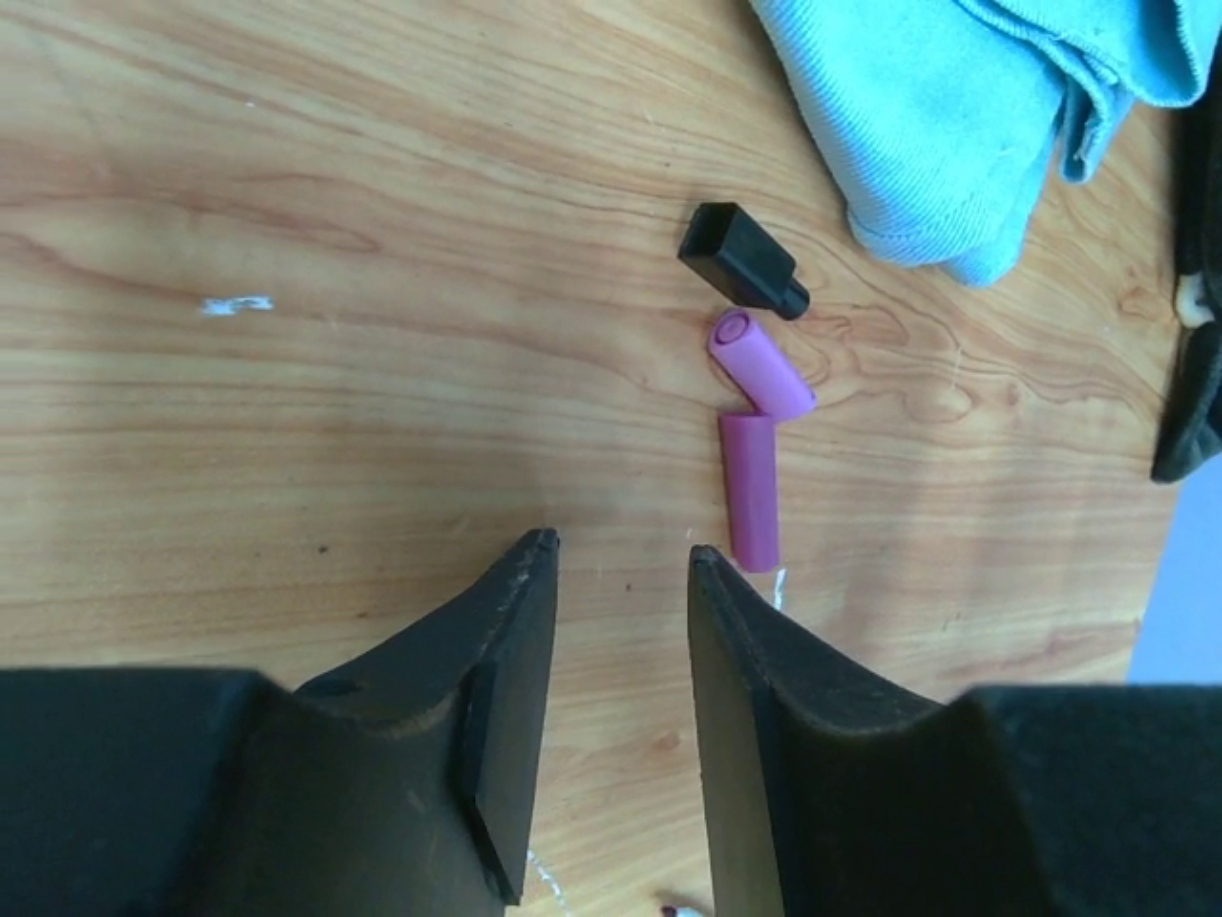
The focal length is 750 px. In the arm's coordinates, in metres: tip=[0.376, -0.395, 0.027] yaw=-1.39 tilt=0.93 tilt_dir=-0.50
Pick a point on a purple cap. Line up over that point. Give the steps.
Purple cap: pixel (749, 354)
Going straight down, the gripper lands at: (581, 542)
Error right in the image ≈ 0.037 m
Error up in the image ≈ 0.040 m
Image right, in the arm's axes = (cos(yaw), sin(yaw)) = (cos(-1.39), sin(-1.39)) = (0.180, -0.984)
Image up, in the arm's axes = (-sin(yaw), cos(yaw)) = (0.984, 0.180)
Move = error right × image right + error up × image up = 0.037 × (0.180, -0.984) + 0.040 × (0.984, 0.180) = (0.046, -0.029) m
Target = tip + move = (0.376, -0.395) + (0.046, -0.029) = (0.422, -0.424) m
Distance to move = √(0.046² + (-0.029)²) = 0.054 m
Already lined up (within 0.02 m)? 0.054 ≥ 0.02, so no
